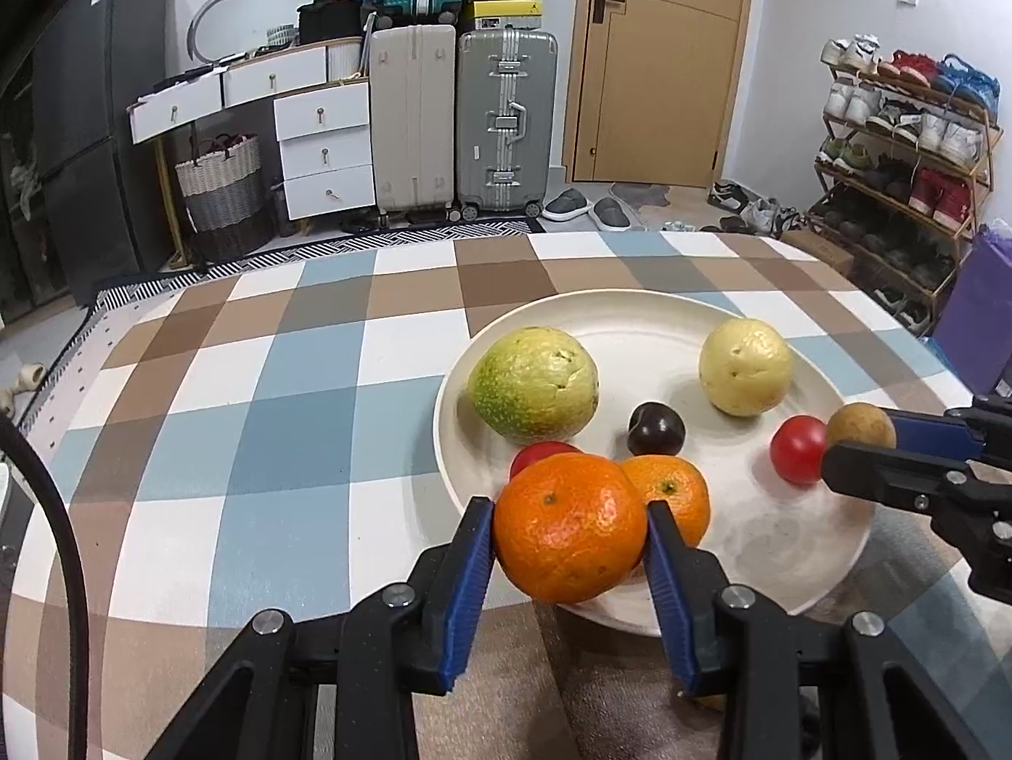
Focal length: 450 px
In the comparison between the white plate at (784,540) and the mandarin at (570,517), the closer to the camera is the mandarin.
The breadth of the mandarin at (570,517) is about 3.9 centimeters.
Measured in 3D, the distance from the white plate at (784,540) to the mandarin at (570,517) is 11.5 centimeters.
